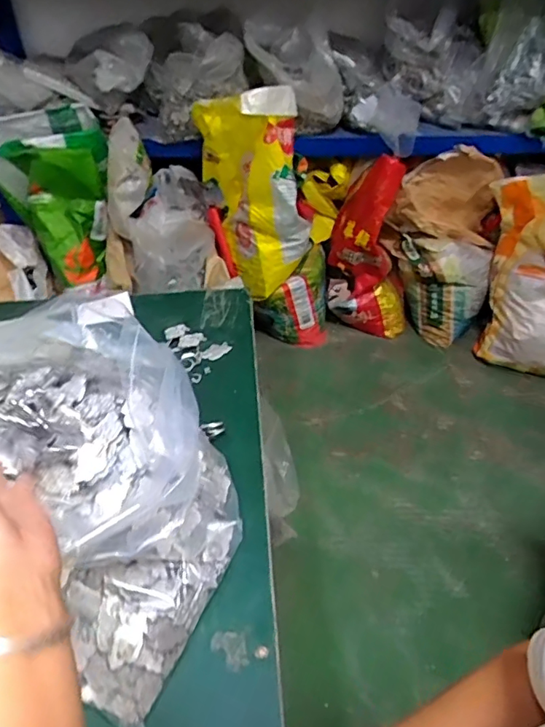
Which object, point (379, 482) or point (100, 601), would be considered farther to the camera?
point (379, 482)

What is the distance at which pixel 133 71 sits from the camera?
1.524 metres

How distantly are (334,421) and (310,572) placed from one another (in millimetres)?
470

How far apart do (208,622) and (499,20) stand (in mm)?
1854

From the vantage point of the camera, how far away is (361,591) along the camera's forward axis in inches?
45.89

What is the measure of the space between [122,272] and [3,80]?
621mm

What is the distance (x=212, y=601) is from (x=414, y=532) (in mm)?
959

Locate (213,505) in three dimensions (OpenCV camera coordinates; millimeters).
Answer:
(-54, 130, 475)

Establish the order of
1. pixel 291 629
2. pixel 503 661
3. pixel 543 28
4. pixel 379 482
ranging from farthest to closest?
pixel 543 28, pixel 379 482, pixel 291 629, pixel 503 661

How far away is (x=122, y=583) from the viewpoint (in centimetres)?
40.9

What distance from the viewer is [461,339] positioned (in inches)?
69.74

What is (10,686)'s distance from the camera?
0.211 m

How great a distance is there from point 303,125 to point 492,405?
1003mm

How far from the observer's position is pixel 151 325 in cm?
68.0

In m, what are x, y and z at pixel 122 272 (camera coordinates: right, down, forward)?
(-0.435, -0.266, 1.513)

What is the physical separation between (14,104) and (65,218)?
1.162 feet

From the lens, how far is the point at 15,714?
207 mm

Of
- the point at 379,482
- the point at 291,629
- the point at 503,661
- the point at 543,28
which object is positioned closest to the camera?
the point at 503,661

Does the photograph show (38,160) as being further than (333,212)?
No

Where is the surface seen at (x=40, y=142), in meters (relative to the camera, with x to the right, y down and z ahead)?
(-0.612, -0.584, 1.375)

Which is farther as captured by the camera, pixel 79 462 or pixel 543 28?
pixel 543 28

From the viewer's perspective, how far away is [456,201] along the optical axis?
1.720 metres

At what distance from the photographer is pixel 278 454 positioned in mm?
1088
